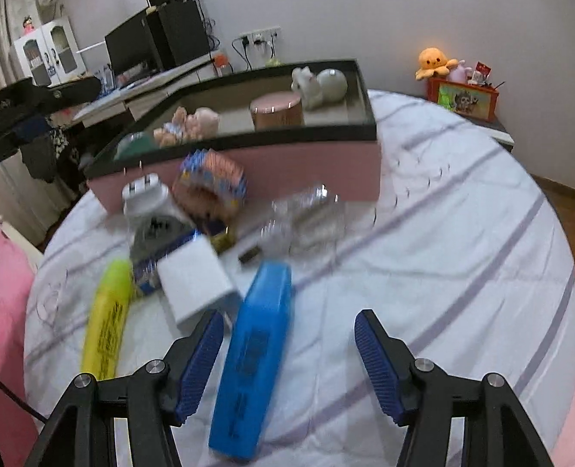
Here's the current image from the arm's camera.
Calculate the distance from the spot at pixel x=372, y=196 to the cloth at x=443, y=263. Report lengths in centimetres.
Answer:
7.0 centimetres
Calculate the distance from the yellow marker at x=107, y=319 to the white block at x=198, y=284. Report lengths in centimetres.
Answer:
7.0 centimetres
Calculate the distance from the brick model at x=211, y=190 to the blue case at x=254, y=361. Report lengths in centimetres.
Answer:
11.6 centimetres
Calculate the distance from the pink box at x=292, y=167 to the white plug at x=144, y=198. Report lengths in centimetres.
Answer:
10.4 centimetres
